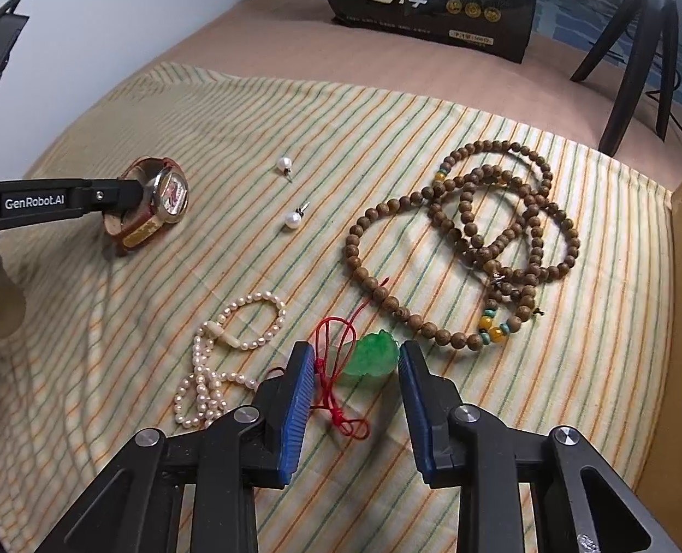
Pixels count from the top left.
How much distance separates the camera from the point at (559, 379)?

115 mm

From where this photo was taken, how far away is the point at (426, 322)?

136 mm

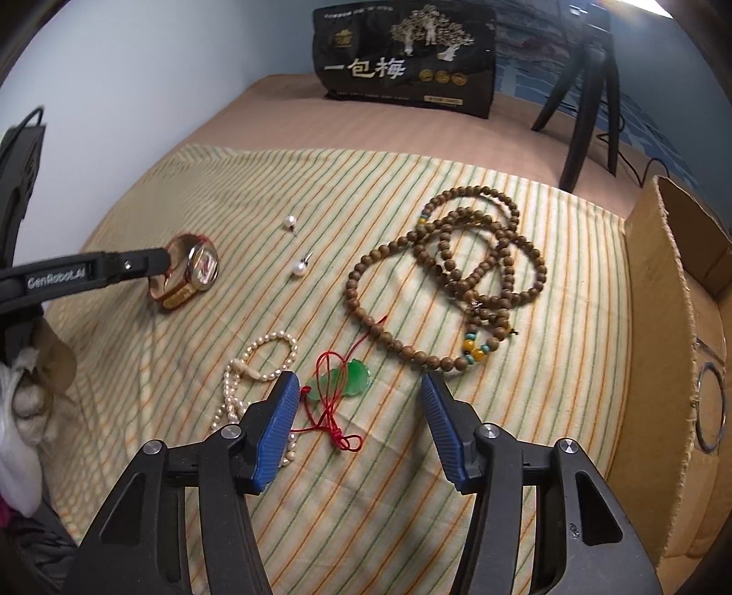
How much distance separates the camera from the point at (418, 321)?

141 mm

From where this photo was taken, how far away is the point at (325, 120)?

284 mm

